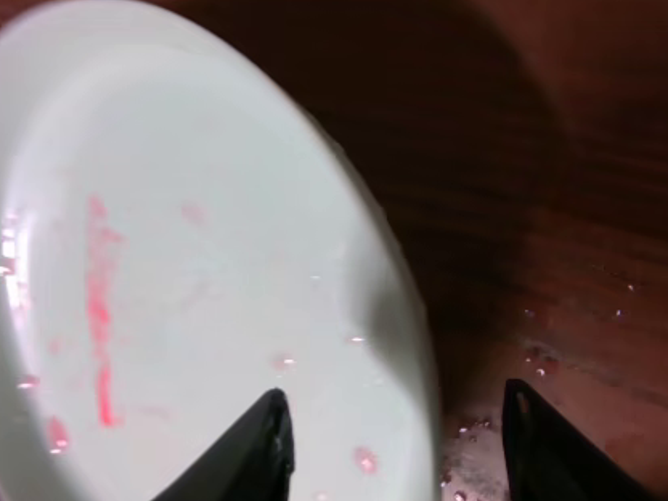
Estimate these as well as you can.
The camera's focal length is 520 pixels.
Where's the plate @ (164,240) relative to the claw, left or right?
left
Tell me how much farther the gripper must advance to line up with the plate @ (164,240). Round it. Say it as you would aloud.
three inches
